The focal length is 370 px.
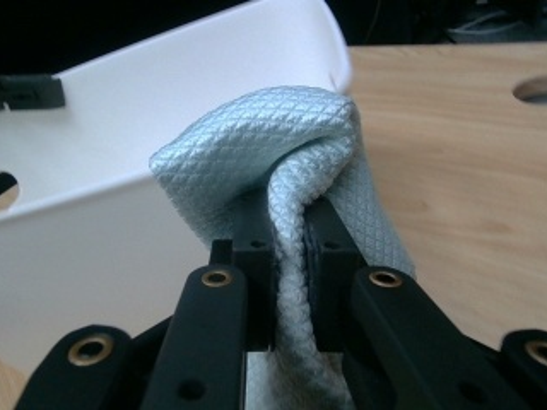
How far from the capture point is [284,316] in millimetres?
82

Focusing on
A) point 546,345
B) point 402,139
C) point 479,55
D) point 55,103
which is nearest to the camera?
point 546,345

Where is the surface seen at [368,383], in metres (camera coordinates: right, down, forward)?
(0.017, 0.032, 0.068)

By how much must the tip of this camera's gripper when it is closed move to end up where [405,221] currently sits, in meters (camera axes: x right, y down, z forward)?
(0.092, 0.005, 0.154)

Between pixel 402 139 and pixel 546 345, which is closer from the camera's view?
pixel 546 345

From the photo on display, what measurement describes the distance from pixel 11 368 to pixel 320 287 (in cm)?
29.8

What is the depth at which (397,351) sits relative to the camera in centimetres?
5.6

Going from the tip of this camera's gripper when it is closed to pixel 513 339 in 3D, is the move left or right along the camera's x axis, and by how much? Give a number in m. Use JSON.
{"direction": "right", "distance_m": 0.039}

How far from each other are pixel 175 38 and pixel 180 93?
0.129 feet

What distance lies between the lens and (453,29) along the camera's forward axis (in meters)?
1.814

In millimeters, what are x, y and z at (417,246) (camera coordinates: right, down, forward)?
(92, 27, 248)

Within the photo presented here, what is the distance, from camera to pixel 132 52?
0.269 meters

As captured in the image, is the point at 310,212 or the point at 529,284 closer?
the point at 310,212

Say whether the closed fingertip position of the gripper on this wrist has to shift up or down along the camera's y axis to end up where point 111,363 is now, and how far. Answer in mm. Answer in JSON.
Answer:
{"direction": "down", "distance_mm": 17}

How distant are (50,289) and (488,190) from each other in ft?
0.921

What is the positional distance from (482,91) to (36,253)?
14.89 inches

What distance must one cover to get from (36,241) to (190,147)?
0.395 ft

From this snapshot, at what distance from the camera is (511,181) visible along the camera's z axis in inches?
10.48

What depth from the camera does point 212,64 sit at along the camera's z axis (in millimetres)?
275

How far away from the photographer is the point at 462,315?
8.17 inches

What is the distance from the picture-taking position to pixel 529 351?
0.060 meters

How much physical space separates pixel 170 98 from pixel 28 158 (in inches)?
5.04

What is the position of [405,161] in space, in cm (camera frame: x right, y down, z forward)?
(10.7, -3.6, 31.3)

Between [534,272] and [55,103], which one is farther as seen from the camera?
[55,103]

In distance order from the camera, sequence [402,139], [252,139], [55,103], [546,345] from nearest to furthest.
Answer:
[546,345], [252,139], [55,103], [402,139]

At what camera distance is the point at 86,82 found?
277 millimetres

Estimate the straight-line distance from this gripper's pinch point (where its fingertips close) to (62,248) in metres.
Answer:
0.115
